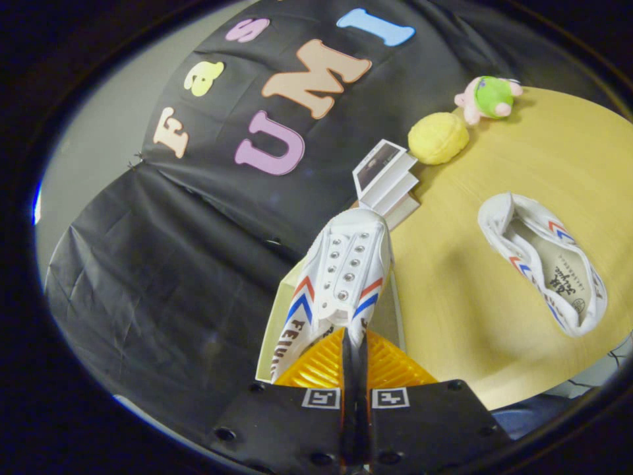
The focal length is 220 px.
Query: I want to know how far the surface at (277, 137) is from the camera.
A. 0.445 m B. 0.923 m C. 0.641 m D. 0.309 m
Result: B
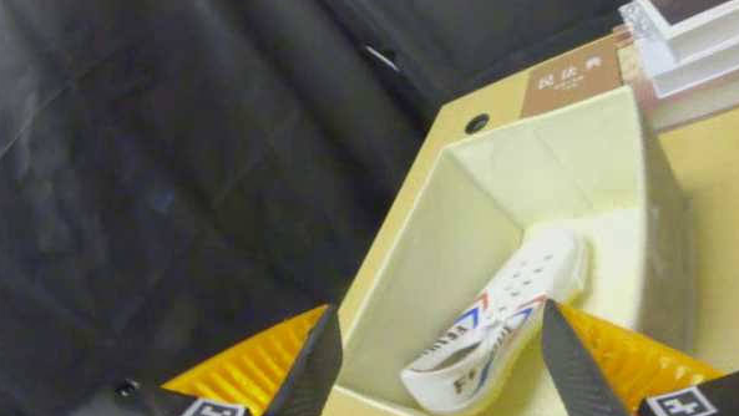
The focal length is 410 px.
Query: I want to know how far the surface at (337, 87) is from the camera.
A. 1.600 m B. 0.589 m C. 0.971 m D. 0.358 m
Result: C
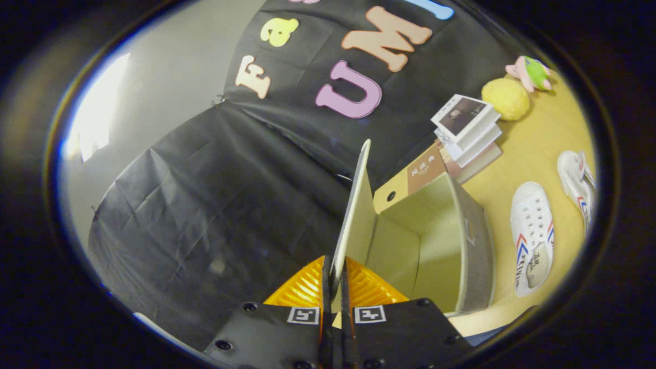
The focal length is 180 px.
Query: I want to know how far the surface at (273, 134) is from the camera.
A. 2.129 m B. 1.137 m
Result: B
